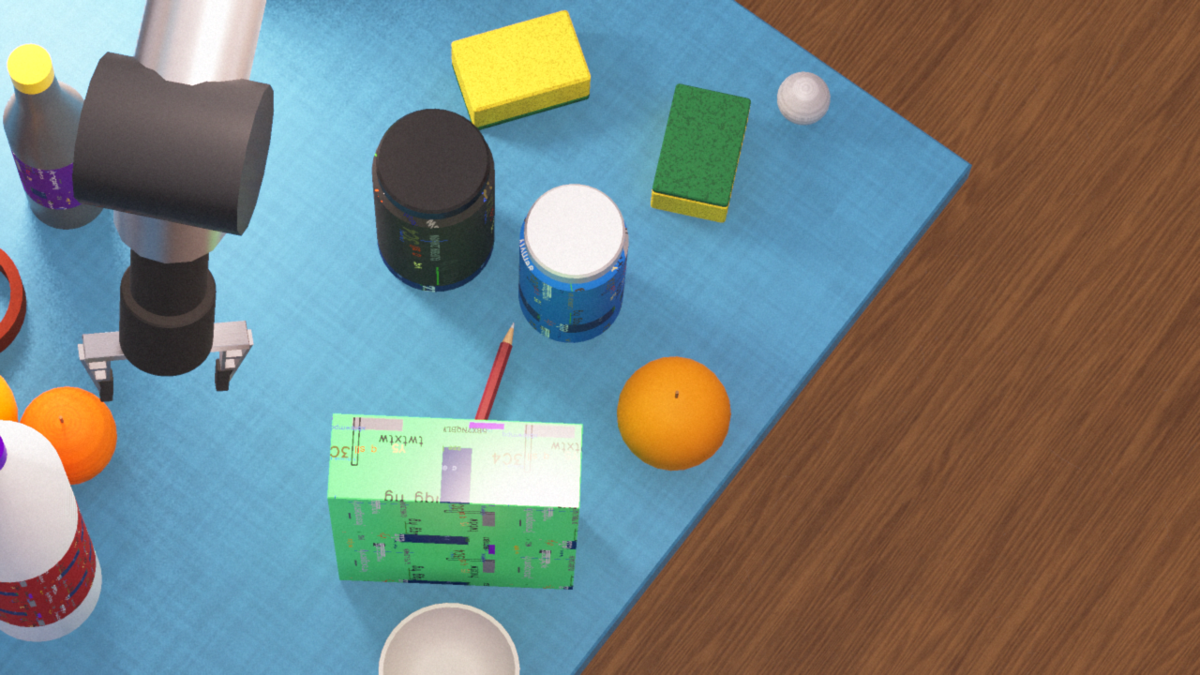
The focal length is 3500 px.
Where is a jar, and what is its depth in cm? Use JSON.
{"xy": [434, 200], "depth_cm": 243.5}
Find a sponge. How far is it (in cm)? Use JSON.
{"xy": [520, 69], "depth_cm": 259.6}
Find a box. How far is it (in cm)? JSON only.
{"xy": [455, 501], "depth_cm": 231.4}
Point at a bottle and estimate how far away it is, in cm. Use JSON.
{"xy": [45, 138], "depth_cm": 244.0}
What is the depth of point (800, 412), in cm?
343.2
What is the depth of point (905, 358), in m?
3.454
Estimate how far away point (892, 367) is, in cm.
345.1
